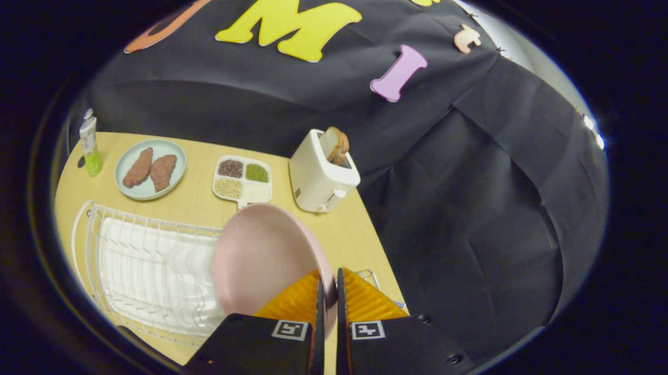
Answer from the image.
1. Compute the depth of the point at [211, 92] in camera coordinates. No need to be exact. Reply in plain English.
39 cm or so.
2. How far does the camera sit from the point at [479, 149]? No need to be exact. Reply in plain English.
Estimated at 66 cm.
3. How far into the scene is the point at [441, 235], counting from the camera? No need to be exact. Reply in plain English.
About 77 cm from the camera.
